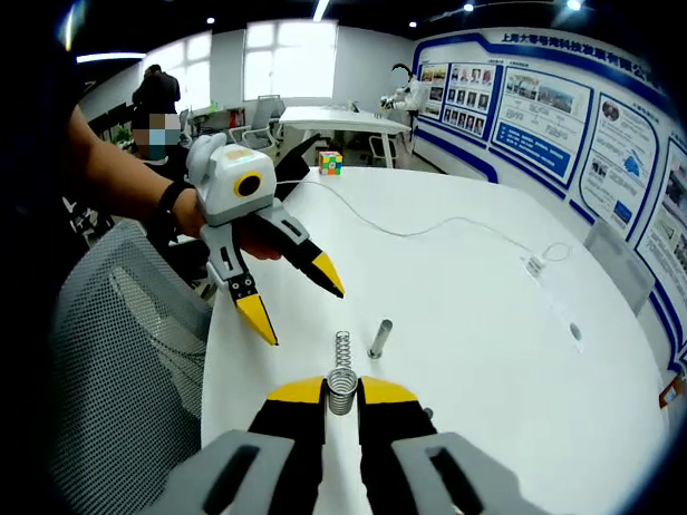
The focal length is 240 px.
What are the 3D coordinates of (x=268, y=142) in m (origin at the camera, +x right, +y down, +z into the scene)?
(-0.880, -1.367, 2.437)

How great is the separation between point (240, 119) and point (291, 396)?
15.380 ft

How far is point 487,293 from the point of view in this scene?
1.084 ft

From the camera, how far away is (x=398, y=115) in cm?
223.4

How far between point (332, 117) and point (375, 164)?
698 mm

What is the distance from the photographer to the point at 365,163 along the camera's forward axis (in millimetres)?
2475

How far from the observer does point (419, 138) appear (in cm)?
373.9

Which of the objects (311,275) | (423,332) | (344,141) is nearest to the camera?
(311,275)

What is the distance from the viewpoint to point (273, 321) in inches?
10.51

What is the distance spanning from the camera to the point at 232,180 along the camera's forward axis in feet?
0.572

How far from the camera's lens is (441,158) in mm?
3261

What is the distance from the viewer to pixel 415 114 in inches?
86.35

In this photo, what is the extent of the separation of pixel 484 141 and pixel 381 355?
309.3cm

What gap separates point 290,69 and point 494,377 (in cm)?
470.9

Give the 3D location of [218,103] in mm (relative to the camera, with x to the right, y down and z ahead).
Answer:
(-2338, -2934, 3252)

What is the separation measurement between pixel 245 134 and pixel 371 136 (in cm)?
132.7

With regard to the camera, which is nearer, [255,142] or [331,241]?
[331,241]

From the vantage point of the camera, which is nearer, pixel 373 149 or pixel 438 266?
pixel 438 266

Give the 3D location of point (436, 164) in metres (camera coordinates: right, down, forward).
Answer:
(1.504, -1.524, 3.402)

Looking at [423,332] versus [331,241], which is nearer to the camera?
[423,332]

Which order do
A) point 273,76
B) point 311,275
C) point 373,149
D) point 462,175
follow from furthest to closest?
point 273,76, point 462,175, point 373,149, point 311,275

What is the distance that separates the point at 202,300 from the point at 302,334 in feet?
0.470

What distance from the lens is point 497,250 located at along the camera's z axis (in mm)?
434
